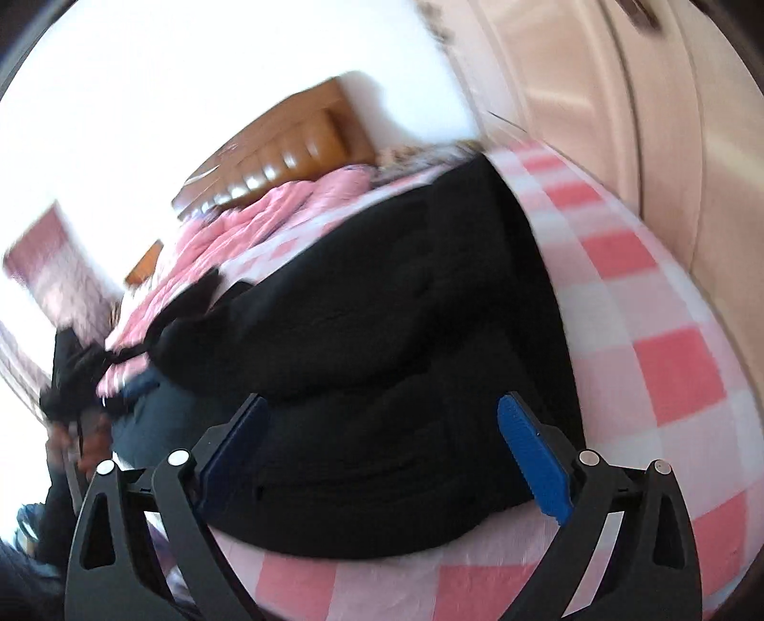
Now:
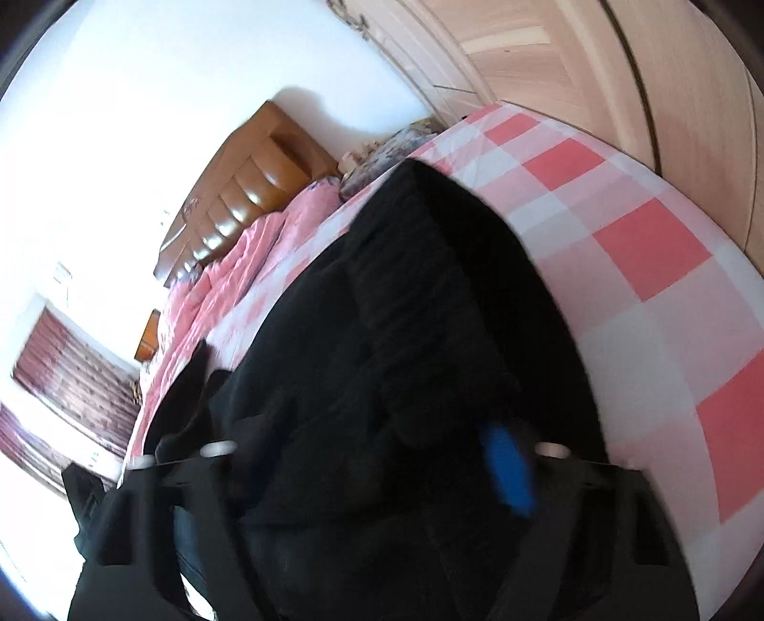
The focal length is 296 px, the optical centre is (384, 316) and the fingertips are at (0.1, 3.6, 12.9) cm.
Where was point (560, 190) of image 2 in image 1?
[566, 211]
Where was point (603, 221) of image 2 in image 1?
[589, 235]
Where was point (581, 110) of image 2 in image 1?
[599, 163]
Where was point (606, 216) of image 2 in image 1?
[592, 232]
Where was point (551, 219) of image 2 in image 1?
[553, 226]
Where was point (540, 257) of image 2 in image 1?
[540, 247]
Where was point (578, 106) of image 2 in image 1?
[597, 160]
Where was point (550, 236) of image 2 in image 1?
[550, 235]
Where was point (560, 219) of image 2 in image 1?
[559, 227]
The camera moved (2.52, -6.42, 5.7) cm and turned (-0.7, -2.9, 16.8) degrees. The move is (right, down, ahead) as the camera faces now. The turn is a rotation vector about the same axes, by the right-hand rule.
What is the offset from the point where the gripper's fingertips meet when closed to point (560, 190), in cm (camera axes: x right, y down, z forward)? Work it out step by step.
In image 1: (566, 211)
Lens distortion: too large to triangulate
Depth by eye ≈ 17.0 cm
Right of the camera ≈ 12.6 cm
Down from the camera ≈ -9.0 cm
From the fingertips = (right, down, depth) - fingertips = (12.6, -9.0, 17.0) - (0.1, 3.6, 12.9) = (12.5, -12.6, 4.1) cm
Would closing now pinch that exact spot? no
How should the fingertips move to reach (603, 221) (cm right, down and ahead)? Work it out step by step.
In image 1: (589, 235)
Lens distortion: too large to triangulate
Depth by eye ≈ 13.5 cm
Right of the camera ≈ 13.2 cm
Down from the camera ≈ -5.7 cm
From the fingertips = (right, down, depth) - fingertips = (13.2, -5.7, 13.5) - (0.1, 3.6, 12.9) = (13.1, -9.3, 0.6) cm
Would closing now pinch that exact spot? no
